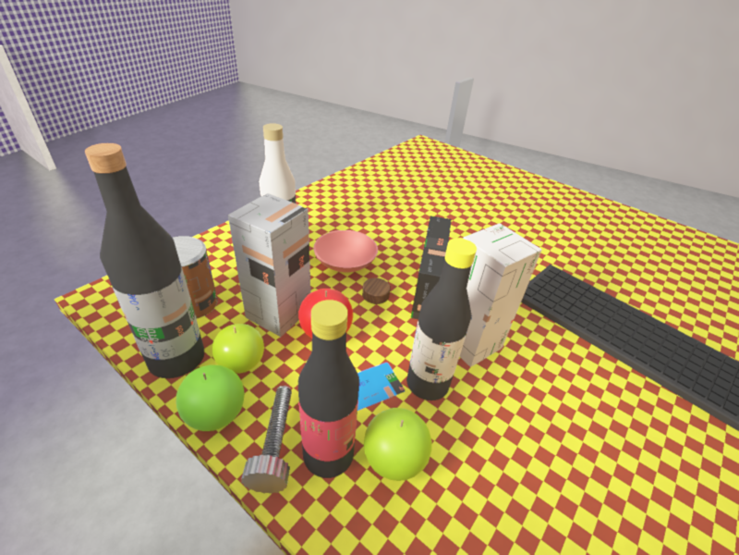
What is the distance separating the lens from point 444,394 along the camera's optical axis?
558 millimetres

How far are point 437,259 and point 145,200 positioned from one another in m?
2.445

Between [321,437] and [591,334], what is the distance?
46.9cm

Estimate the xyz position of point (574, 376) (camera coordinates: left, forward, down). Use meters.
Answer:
(-0.297, 0.603, 0.143)

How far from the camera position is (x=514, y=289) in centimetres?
53.7

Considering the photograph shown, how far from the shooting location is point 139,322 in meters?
0.487

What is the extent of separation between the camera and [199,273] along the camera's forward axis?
59.7 centimetres

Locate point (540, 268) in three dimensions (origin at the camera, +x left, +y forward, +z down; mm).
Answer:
(-331, 801, -17)

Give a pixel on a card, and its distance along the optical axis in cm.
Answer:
(378,385), 56.7 cm

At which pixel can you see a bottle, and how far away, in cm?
[145, 272], 44.5 cm

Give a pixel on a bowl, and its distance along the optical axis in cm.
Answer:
(345, 251), 79.6 cm

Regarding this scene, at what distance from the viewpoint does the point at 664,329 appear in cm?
66.7

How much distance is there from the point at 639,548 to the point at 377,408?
313mm

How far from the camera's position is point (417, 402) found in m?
0.551

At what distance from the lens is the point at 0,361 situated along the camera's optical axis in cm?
157.7

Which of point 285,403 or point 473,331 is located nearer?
point 285,403

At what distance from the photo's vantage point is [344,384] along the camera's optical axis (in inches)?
14.85

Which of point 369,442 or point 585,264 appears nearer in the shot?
point 369,442

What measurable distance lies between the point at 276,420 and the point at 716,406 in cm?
58.2

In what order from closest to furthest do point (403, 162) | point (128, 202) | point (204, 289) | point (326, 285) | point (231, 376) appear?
point (128, 202)
point (231, 376)
point (204, 289)
point (326, 285)
point (403, 162)
